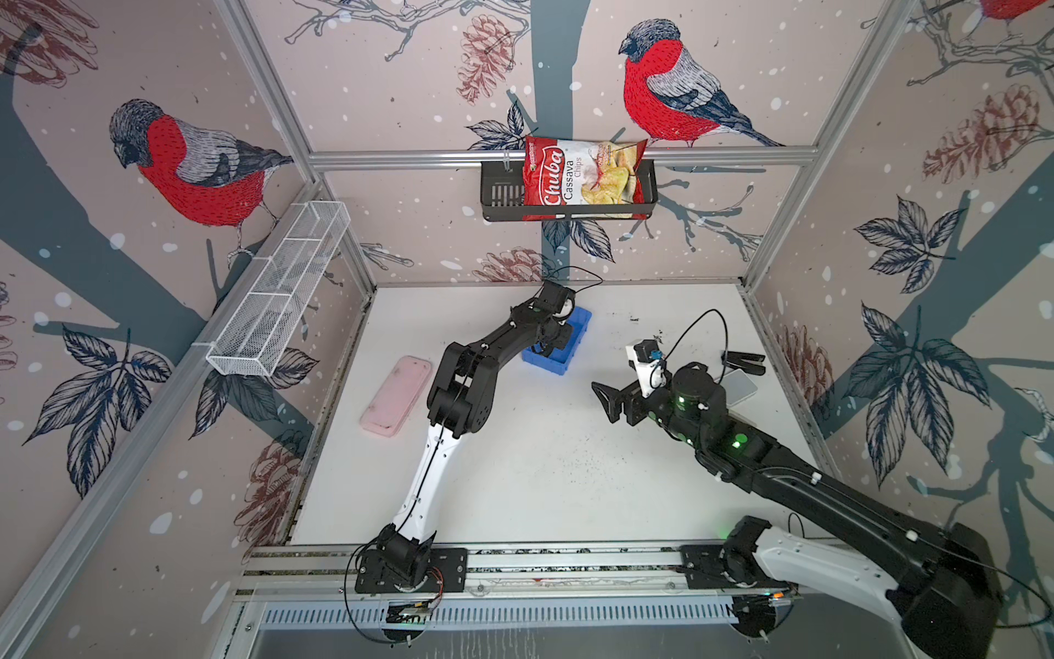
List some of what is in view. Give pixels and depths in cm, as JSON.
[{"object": "black stapler", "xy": [747, 362], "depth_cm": 102.1}]
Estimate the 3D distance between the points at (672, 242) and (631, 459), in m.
0.636
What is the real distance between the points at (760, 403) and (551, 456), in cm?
52.9
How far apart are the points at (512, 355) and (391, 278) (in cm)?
69.3
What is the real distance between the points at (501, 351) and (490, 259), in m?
0.586
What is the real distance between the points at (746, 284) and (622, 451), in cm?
71.0
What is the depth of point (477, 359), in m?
0.659
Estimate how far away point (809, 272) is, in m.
0.996
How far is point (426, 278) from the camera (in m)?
1.270
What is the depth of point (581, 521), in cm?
80.8
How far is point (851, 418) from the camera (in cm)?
87.6
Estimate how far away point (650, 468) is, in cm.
87.2
